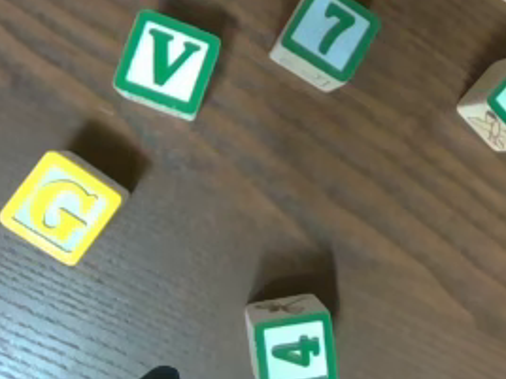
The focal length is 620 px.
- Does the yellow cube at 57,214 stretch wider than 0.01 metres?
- Yes.
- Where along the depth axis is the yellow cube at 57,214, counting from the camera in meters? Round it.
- 0.21 metres.
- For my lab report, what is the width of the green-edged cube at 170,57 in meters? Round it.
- 0.03 metres.
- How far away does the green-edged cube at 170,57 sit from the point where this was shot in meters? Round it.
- 0.22 metres.
